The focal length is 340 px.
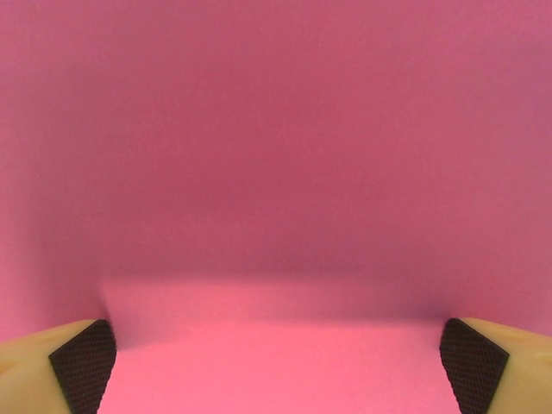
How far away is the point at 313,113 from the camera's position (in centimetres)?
7.4

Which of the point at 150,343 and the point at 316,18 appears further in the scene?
the point at 150,343

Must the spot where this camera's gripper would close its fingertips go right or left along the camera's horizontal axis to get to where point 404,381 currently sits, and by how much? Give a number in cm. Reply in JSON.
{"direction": "right", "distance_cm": 3.8}

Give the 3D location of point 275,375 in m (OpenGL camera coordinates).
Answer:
(0.001, -0.049, -0.098)

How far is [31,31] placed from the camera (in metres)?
0.069

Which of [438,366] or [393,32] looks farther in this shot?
[438,366]

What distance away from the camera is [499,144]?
7.6 centimetres

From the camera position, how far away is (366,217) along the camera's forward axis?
0.082m

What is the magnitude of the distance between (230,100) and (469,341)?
0.079 meters

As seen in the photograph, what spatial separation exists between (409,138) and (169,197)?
57 millimetres

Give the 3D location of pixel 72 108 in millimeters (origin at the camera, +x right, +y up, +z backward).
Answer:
(-44, 22, -74)

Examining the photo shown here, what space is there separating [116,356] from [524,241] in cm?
11.3

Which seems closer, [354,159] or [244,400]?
[354,159]

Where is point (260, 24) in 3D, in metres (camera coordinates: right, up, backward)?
(-0.002, 0.037, -0.069)

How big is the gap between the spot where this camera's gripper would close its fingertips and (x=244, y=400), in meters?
0.026

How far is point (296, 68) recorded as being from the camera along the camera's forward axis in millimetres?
71

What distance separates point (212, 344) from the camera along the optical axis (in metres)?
0.095

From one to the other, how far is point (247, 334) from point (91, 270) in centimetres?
4.4

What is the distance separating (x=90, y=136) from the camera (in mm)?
76

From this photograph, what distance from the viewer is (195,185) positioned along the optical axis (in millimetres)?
80

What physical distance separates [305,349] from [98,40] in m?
0.091

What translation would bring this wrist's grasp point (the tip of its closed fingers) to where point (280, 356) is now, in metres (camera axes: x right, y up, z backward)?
(0.001, -0.007, -0.003)

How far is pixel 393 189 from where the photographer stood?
3.13 inches

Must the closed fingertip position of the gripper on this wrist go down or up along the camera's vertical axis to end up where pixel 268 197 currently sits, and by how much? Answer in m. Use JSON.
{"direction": "up", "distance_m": 0.038}

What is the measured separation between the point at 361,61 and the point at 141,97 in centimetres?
4.8
